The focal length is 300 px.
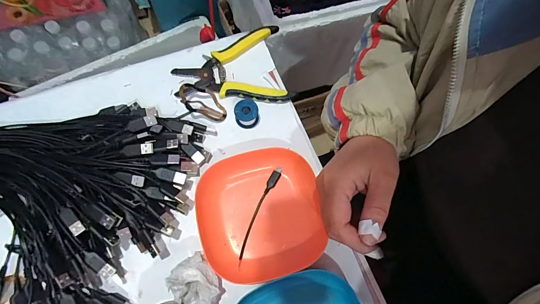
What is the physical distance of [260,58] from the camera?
43.2 centimetres

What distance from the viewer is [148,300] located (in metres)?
0.327

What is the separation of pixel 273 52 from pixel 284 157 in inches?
8.96

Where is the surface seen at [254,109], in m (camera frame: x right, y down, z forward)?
(-0.020, -0.054, 0.378)

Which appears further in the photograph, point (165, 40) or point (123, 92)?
point (165, 40)

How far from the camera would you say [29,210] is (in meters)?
0.316

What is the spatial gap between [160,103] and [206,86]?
0.211ft

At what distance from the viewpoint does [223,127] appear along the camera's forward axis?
1.295 feet

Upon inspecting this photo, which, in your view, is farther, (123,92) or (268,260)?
(123,92)

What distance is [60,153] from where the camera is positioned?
34.2 centimetres

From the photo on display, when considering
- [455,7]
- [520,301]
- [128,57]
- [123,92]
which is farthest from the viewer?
[128,57]

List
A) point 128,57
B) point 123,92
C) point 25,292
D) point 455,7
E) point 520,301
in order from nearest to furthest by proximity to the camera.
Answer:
point 520,301 < point 455,7 < point 25,292 < point 123,92 < point 128,57

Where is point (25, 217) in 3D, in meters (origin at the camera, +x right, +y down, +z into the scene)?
(-0.255, 0.068, 0.313)

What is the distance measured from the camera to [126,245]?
0.346m

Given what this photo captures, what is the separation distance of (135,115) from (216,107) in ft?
0.332

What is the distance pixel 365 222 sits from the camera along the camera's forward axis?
25.5cm

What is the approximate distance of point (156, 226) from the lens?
322 millimetres

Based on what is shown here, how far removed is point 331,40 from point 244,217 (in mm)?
355

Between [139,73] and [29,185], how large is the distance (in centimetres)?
18.5

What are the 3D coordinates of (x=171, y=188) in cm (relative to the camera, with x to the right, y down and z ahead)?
(-11.0, 4.1, 33.6)

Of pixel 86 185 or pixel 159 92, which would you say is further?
pixel 159 92

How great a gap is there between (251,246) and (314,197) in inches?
3.60

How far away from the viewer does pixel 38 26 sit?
77.0 centimetres
